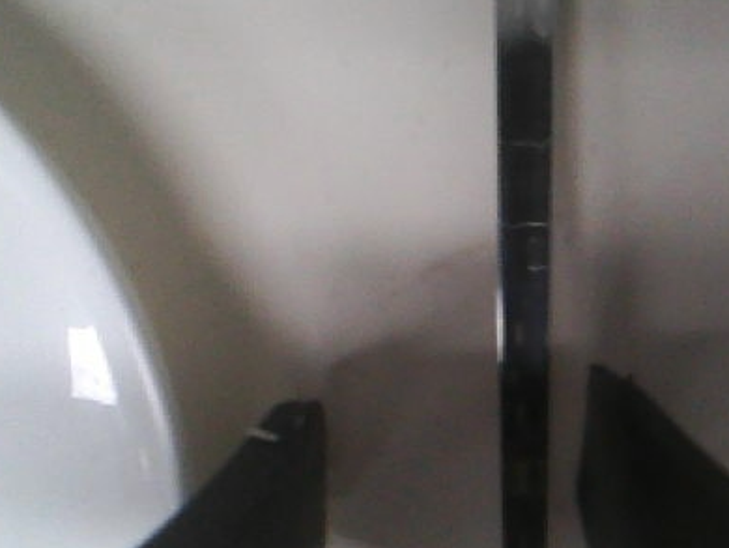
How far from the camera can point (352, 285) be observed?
0.128m

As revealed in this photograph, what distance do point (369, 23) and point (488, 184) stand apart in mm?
27

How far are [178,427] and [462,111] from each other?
5.9 centimetres

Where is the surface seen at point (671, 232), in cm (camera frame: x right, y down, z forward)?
(4.1, -0.5, 12.0)

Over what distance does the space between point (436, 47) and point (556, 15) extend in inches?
0.64

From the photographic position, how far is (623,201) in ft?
0.395

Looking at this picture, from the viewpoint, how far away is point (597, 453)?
0.113 meters

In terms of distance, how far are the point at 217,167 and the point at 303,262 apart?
18mm

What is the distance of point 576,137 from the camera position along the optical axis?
4.72 inches

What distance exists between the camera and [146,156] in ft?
0.427

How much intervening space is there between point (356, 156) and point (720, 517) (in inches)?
2.62

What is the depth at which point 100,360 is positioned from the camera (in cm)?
12.5

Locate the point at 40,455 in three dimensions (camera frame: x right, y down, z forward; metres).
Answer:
(-0.044, 0.025, 0.134)

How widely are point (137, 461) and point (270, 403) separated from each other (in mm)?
19

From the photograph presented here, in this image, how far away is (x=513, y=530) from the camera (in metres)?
0.129

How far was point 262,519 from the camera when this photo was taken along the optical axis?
88mm

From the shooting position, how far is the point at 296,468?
98 millimetres

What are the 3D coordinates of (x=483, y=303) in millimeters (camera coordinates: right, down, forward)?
(16, 4, 125)
